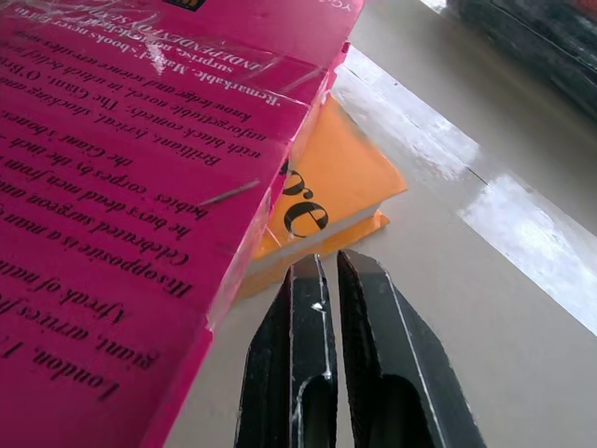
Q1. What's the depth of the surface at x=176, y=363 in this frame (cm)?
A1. about 7.1 centimeters

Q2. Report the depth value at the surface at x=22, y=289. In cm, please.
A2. about 7.5 centimeters

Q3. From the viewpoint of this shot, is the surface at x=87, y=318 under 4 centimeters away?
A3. no

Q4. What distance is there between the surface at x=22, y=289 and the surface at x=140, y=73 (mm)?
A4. about 69 millimeters

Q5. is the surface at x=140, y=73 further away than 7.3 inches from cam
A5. no

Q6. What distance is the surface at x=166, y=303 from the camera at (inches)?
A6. about 3.0 inches

